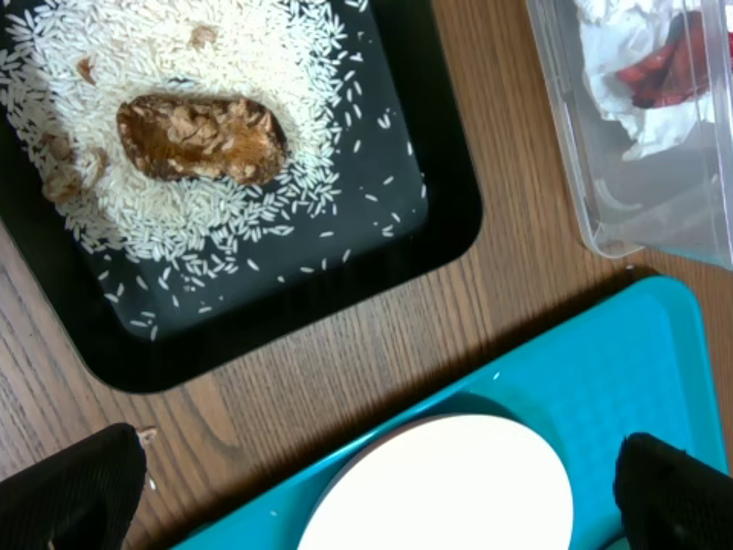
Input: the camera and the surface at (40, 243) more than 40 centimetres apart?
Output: No.
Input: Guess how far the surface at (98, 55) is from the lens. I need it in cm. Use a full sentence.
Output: Relative to the camera, the surface at (98, 55) sits at a depth of 20.8 centimetres.
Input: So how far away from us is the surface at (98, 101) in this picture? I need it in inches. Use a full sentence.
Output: From the lens, the surface at (98, 101) is about 8.3 inches away.
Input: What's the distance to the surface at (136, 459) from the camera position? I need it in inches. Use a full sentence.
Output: From the viewpoint of this photo, the surface at (136, 459) is 3.8 inches away.
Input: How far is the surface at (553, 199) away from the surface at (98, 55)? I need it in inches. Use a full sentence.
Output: The surface at (98, 55) lies at a distance from the surface at (553, 199) of about 9.7 inches.
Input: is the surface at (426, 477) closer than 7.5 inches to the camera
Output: No.
